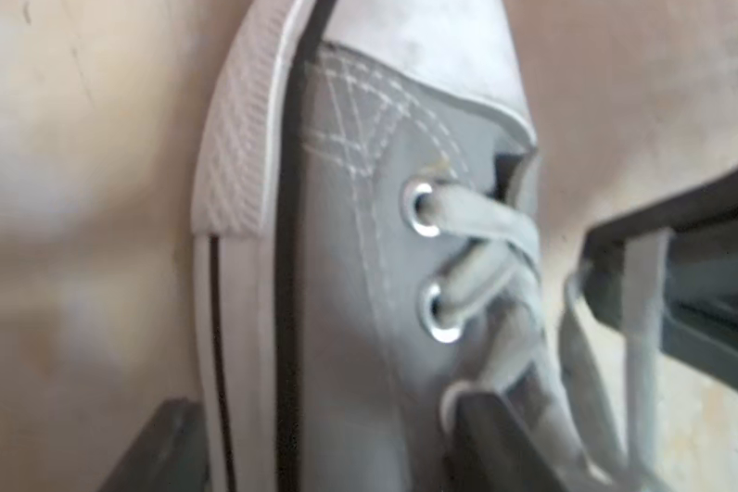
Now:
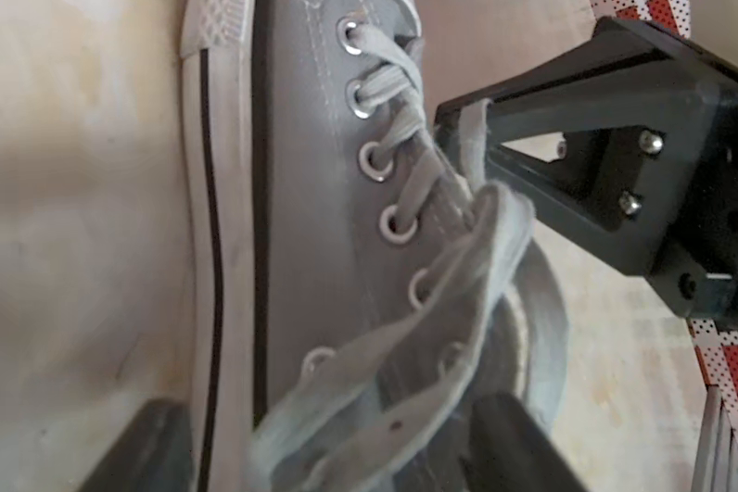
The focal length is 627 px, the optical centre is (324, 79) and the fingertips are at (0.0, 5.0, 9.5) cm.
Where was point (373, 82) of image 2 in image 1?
[459, 278]
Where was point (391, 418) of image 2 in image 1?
out of view
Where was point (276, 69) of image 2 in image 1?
[308, 286]
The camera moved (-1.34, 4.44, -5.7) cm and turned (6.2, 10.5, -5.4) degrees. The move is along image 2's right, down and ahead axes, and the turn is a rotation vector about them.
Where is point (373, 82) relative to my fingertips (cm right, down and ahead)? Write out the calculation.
Match in image 1: (459, 278)
Lens distortion: small
Without the rotation = (459, 278) rotated by (-6.2, -10.5, 5.4) degrees = (322, 358)
Parallax in y = 358 - 82 = 276 px
Pixels from centre = 358 - 79 = 279 px
Depth = (focal length * move down - pixels from centre * move ahead) / parallax = (627 * 4.44 - 279 * (-5.7)) / 276 = (2783.88 - (-1590.3)) / 276 = 4374.18 / 276 = 15.8 cm
Right of the camera = (x - centre x) * depth / focal length = (373 - 324) * 15.8 / 627 = 1.2 cm
Down from the camera = (y - centre y) * depth / focal length = (82 - 79) * 15.8 / 627 = 0.1 cm
Offset = (right, down, depth) - fingertips = (1.2, 0.1, 15.8) - (0.0, 5.0, 9.5) = (1.2, -4.9, 6.3) cm
Between the fingers? no
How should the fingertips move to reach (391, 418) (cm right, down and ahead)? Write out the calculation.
Match in image 1: out of view, so can't triangulate
Depth by eye: about 11.0 cm
Right of the camera: about 1.2 cm
Down from the camera: about 5.6 cm
Offset = (right, down, depth) - fingertips = (1.2, 5.6, 11.0) - (0.0, 5.0, 9.5) = (1.2, 0.6, 1.5) cm
Between the fingers? maybe
